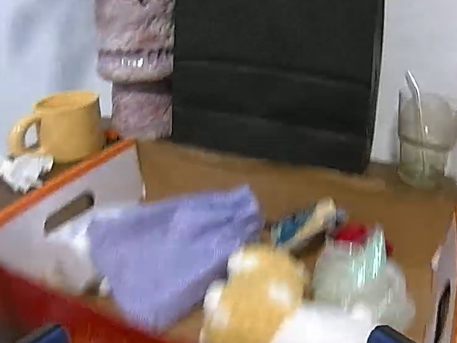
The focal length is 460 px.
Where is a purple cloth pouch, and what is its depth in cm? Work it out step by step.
Location: (169, 251)
Edge pixels: (168, 198), (190, 311)
Span in the image = sqrt((190 - 168)^2 + (311 - 198)^2) = 115 px
Actual span ≈ 9.4 cm
Depth = focal length * actual span / span in the image = 460 * 9.4 / 115 = 37.6 cm
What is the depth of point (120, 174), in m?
0.458
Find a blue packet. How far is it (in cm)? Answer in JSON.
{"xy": [304, 223], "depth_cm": 38.8}
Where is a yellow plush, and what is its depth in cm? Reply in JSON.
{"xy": [255, 300], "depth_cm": 26.9}
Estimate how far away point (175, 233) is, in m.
0.365
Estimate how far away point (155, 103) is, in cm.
64.1
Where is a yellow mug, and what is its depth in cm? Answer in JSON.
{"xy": [65, 128], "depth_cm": 58.2}
